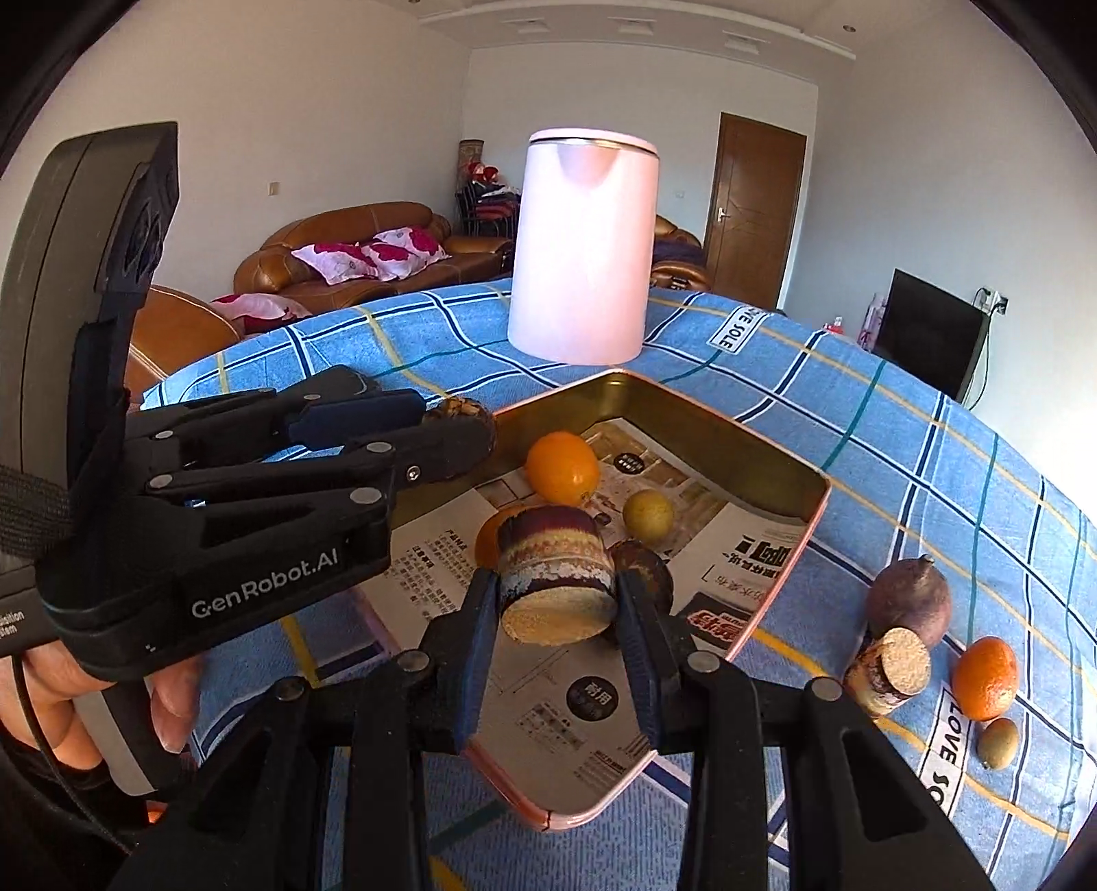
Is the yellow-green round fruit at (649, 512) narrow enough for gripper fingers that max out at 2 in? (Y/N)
Y
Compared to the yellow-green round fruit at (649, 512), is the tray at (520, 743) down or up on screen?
Down
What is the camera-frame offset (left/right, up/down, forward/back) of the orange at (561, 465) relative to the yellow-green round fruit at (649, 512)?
Left 1.6 in, then up 0.9 in, then forward 0.4 in
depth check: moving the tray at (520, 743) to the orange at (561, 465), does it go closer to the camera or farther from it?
Farther
